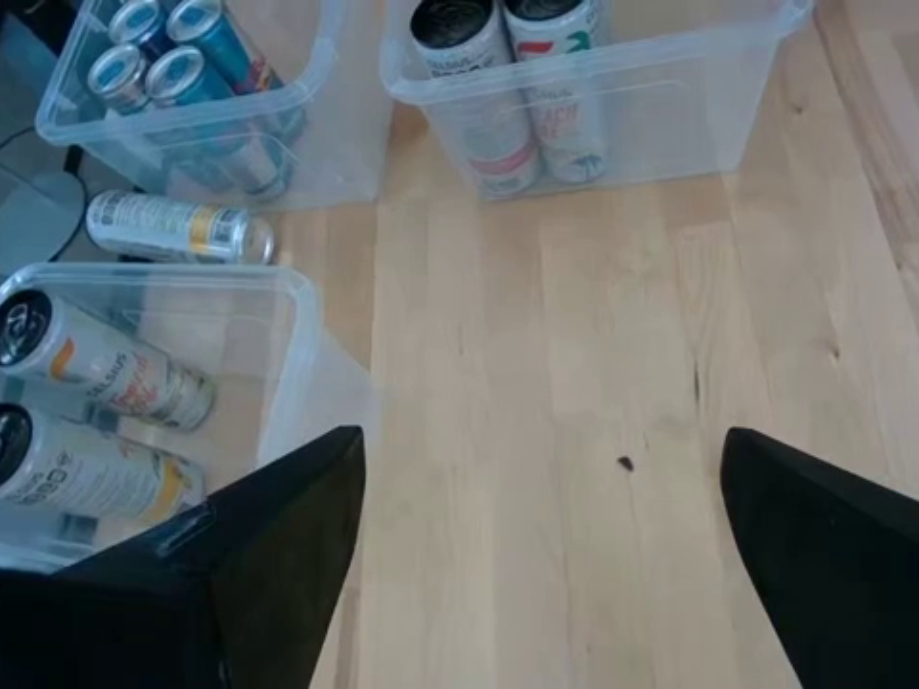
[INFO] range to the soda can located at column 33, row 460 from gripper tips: 14 inches.
